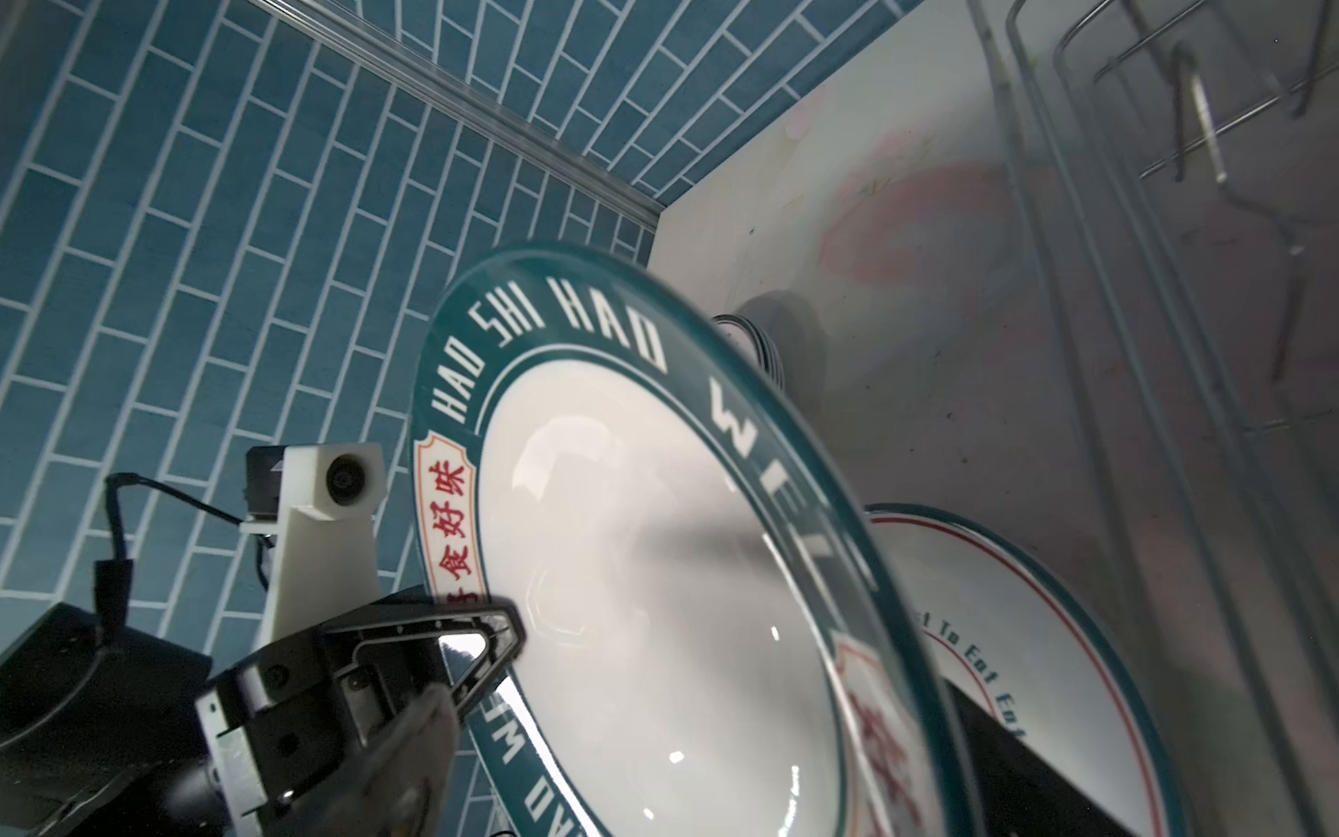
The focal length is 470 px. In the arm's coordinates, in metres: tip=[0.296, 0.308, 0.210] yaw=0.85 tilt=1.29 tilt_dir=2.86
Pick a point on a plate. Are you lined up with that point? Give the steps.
Plate: at (722, 690)
Where the gripper would land, going straight down: (1086, 734)
Offset right in the picture ≈ -0.014 m
Offset up in the picture ≈ 0.006 m
Picture right, in the arm's axes = (cos(yaw), sin(yaw)) = (cos(0.85), sin(0.85)) = (0.660, 0.751)
Picture up, in the arm's axes = (-sin(yaw), cos(yaw)) = (-0.751, 0.660)
Move = offset right × picture right + offset up × picture up = -0.014 × (0.660, 0.751) + 0.006 × (-0.751, 0.660) = (-0.014, -0.007) m
Goal = tip + move = (0.296, 0.308) + (-0.014, -0.007) = (0.282, 0.301) m
Distance to move = √((-0.014)² + (-0.007)²) = 0.016 m
Lined up (within 0.02 m)? 0.016 < 0.02, so yes
